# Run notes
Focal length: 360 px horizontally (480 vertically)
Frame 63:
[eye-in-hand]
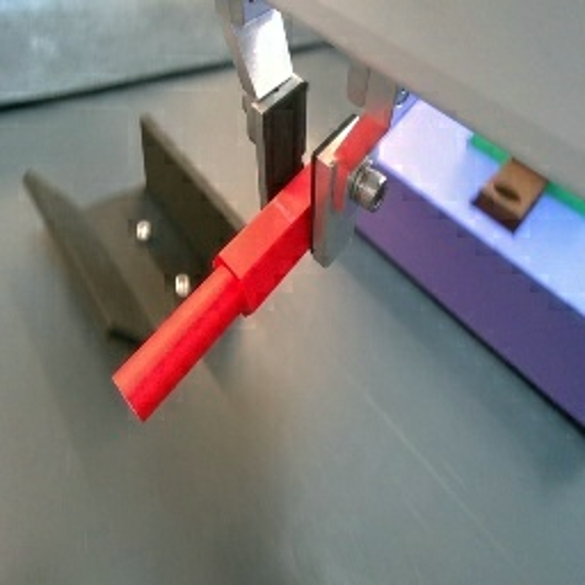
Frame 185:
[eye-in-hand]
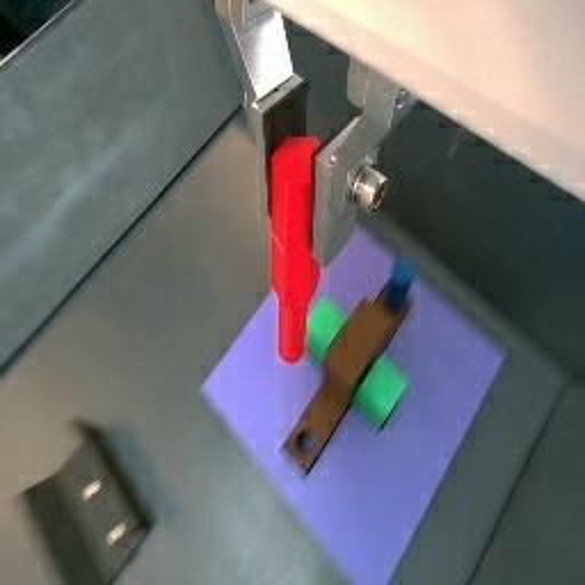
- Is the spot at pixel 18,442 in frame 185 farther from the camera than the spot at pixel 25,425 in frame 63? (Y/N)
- Y
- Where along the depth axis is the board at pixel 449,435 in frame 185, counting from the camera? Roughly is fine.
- 0.35 m
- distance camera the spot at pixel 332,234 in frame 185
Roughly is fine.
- 0.13 m
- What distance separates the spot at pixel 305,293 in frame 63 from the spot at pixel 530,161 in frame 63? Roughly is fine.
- 0.20 m
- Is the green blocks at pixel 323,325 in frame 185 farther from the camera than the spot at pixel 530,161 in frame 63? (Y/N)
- Y
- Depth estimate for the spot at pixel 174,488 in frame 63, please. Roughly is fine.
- 0.17 m
